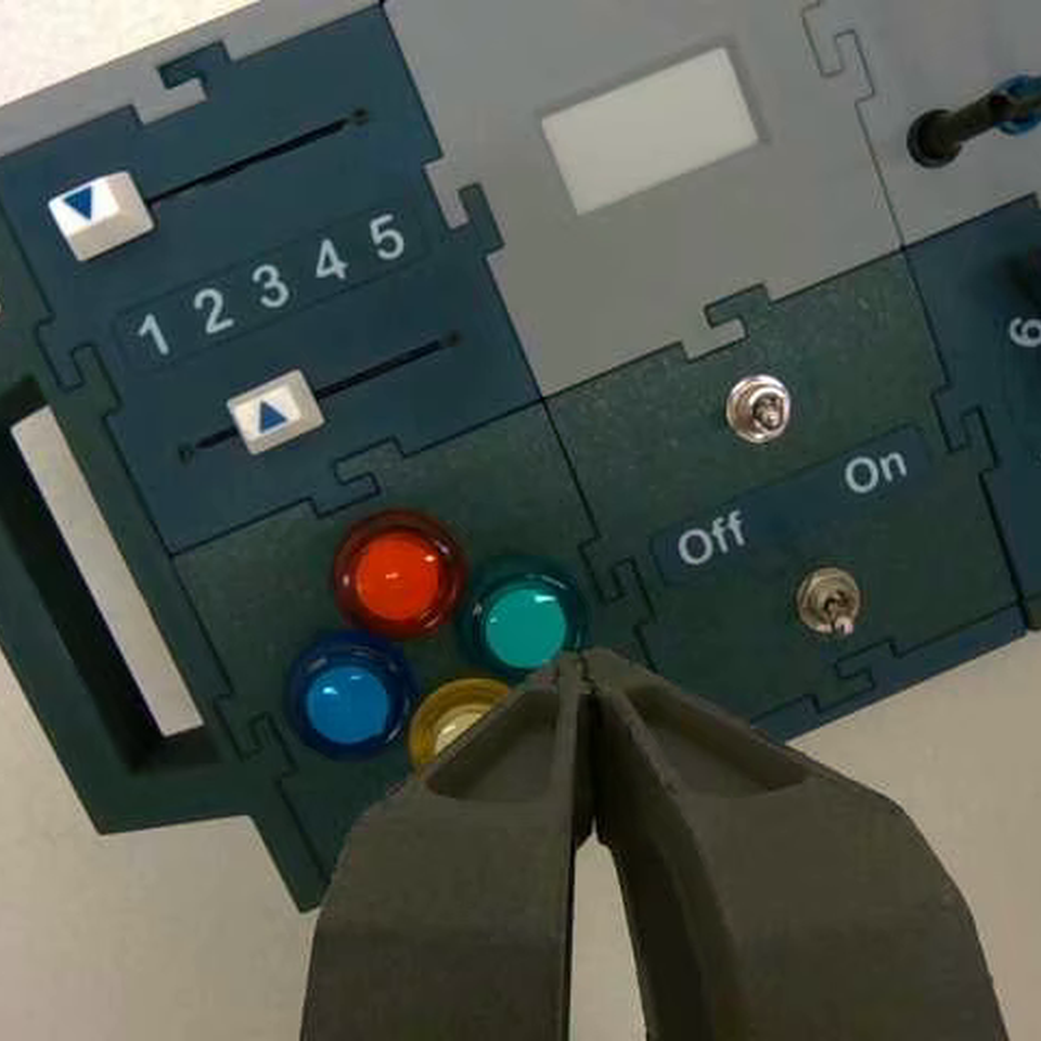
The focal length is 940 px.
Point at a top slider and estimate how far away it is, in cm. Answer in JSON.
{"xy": [100, 213], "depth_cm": 20.3}
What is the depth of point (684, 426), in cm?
23.6
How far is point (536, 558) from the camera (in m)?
0.237
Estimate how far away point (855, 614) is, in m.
0.247
